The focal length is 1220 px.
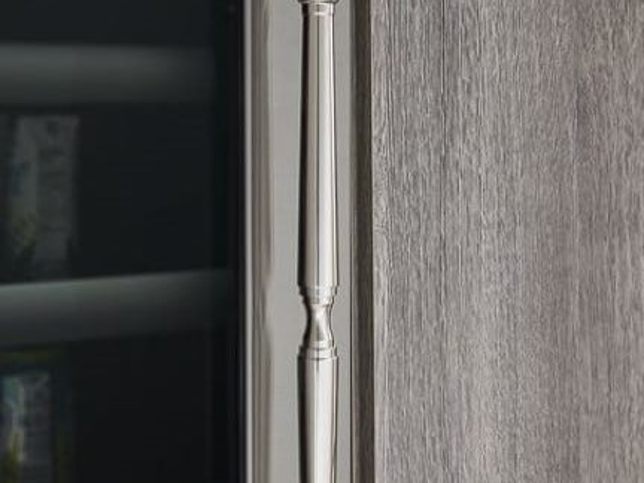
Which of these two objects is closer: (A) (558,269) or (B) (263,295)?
(B) (263,295)

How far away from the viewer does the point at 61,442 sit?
0.71m

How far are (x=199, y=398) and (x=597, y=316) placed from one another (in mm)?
339

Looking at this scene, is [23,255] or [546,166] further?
[546,166]

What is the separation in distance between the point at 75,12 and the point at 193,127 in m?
0.10

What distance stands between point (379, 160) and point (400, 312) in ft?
0.34

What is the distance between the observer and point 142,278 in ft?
2.42

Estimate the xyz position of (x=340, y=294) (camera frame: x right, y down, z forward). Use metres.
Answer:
(0.01, 0.04, 0.81)

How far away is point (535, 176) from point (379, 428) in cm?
23

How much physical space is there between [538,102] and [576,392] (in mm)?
219

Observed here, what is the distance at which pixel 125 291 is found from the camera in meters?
0.73

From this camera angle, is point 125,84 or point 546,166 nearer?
point 125,84

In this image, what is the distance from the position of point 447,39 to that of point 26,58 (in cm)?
30

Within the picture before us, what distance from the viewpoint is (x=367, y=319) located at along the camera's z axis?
2.65ft

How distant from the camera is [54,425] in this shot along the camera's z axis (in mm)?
710

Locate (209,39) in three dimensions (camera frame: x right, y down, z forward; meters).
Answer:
(-0.07, -0.12, 0.76)

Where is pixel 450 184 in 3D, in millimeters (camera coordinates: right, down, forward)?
(89, -39, 846)

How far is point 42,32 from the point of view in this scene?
71cm

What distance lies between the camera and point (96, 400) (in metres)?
0.72

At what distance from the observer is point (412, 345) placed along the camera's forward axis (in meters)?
0.82

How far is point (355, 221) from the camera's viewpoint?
32.0 inches
